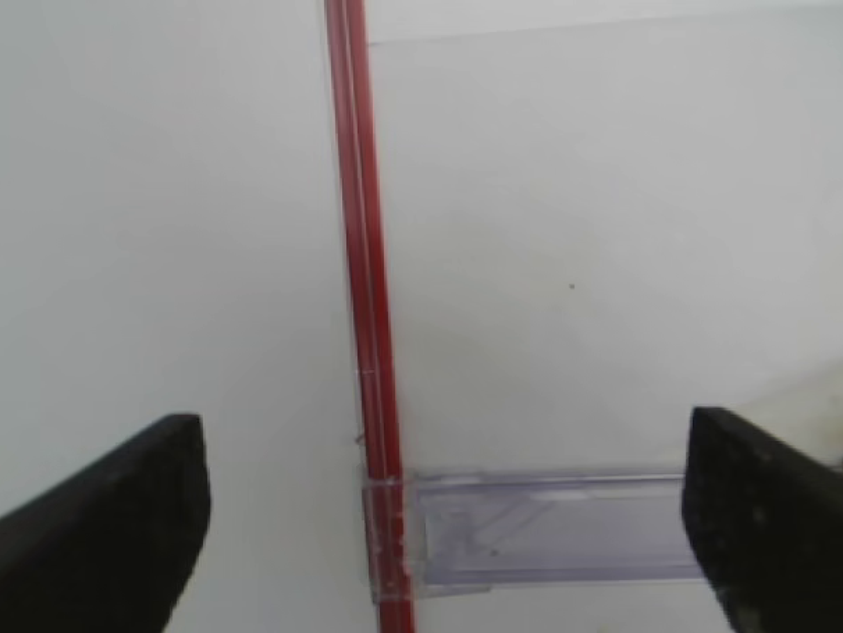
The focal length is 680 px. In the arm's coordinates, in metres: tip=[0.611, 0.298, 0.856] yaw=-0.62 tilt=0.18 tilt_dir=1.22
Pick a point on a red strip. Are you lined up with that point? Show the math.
Red strip: pixel (347, 24)
Spot straight below the gripper: (456, 341)
Offset right in the image ≈ -0.030 m
Offset up in the image ≈ 0.088 m
Image right, in the arm's axes = (cos(yaw), sin(yaw)) = (cos(-0.62), sin(-0.62)) = (0.814, -0.581)
Image up, in the arm's axes = (-sin(yaw), cos(yaw)) = (0.581, 0.814)
Move = offset right × image right + offset up × image up = -0.030 × (0.814, -0.581) + 0.088 × (0.581, 0.814) = (0.027, 0.089) m
New position = tip + move = (0.611, 0.298) + (0.027, 0.089) = (0.638, 0.387) m
Distance to move = √(0.027² + 0.089²) = 0.093 m
Lined up (within 0.02 m)? 0.093 ≥ 0.02, so no
